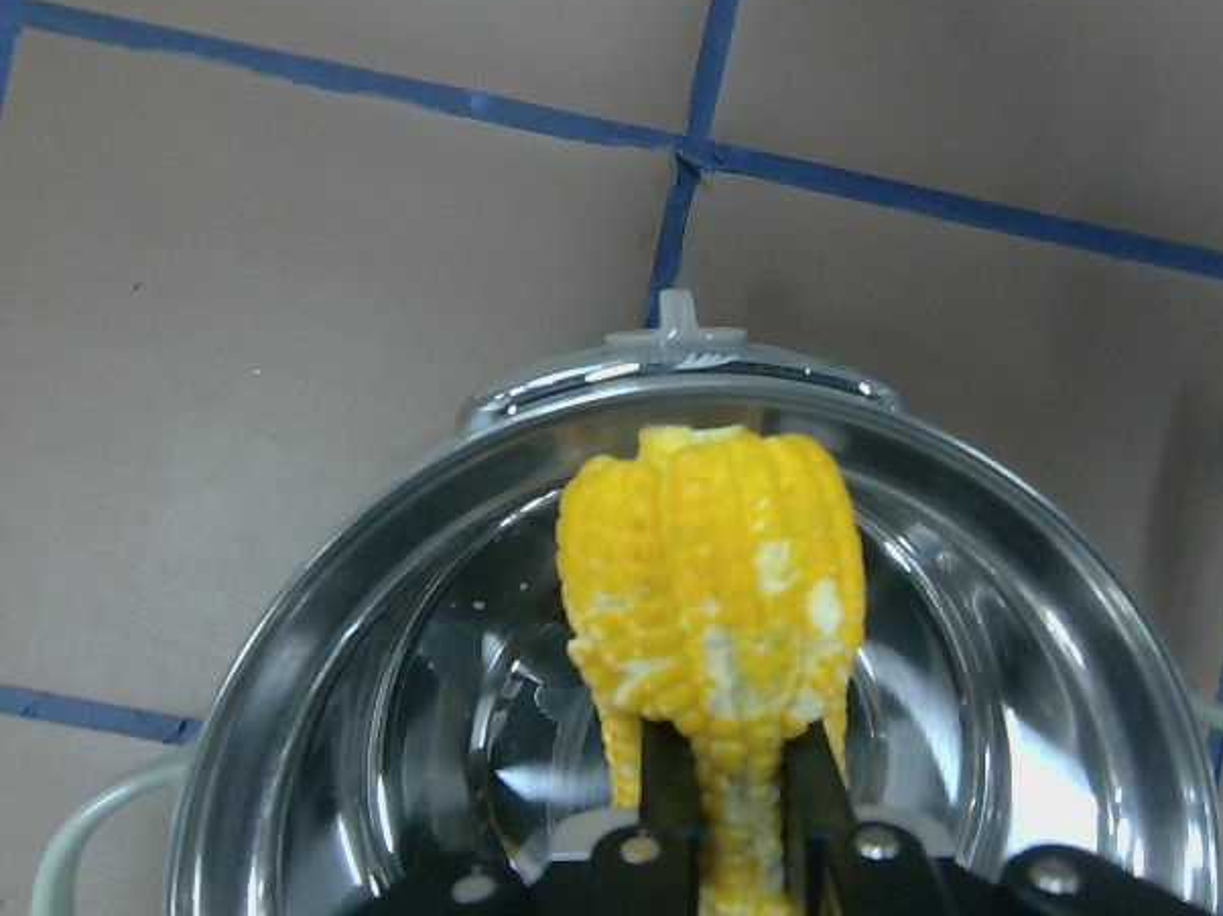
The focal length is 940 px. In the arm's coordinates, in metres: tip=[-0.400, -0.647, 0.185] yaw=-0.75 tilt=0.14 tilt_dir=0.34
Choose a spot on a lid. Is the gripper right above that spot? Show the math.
Lid: pixel (403, 717)
Spot straight below the gripper: (728, 770)
Gap right in the image ≈ -0.075 m
Gap up in the image ≈ -0.016 m (measured parallel to the ground, though from here the point appears above the landing spot)
Image right, in the arm's axes = (cos(yaw), sin(yaw)) = (cos(-0.75), sin(-0.75)) = (0.732, -0.682)
Image up, in the arm's axes = (-sin(yaw), cos(yaw)) = (0.682, 0.732)
Move = gap right × image right + gap up × image up = -0.075 × (0.732, -0.682) + (-0.016) × (0.682, 0.732) = (-0.066, 0.039) m
Goal = tip + move = (-0.400, -0.647) + (-0.066, 0.039) = (-0.466, -0.608) m
Distance to move = √((-0.066)² + 0.039²) = 0.077 m
Lined up (within 0.02 m)? 0.077 ≥ 0.02, so no
